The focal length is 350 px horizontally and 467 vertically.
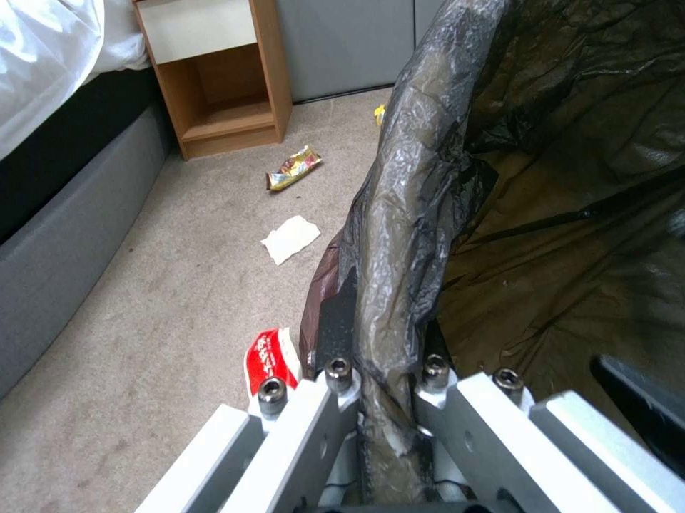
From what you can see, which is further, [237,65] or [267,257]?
[237,65]

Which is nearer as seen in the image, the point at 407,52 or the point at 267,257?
the point at 267,257

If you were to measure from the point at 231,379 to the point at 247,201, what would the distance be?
46.4 centimetres

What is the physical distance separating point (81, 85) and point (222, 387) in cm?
65.9

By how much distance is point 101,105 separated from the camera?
902 mm

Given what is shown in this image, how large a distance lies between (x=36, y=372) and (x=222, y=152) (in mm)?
706

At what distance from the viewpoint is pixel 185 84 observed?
3.976 ft

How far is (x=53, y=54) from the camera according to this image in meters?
0.72

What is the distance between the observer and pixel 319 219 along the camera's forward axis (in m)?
0.88

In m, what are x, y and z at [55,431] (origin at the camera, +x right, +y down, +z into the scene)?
(-0.486, 0.218, 0.587)

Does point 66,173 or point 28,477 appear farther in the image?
point 66,173

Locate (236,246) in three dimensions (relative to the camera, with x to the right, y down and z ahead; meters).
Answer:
(-0.254, -0.026, 0.849)

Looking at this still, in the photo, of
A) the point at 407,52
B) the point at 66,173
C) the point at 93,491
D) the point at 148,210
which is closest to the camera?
the point at 93,491

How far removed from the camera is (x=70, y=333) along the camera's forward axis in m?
0.73

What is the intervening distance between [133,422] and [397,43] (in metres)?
1.21

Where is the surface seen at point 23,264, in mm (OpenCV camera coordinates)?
(-627, 6, 682)

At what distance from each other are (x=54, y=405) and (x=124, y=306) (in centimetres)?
18.9

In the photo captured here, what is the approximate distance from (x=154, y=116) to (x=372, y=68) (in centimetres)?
77.8

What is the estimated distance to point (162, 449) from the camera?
54.3 centimetres

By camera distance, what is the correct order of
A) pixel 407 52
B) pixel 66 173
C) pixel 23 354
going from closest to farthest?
pixel 23 354
pixel 66 173
pixel 407 52

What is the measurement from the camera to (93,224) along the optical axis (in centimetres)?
82.9

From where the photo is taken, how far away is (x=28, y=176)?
0.72m

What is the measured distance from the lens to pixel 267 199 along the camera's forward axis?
96.5cm
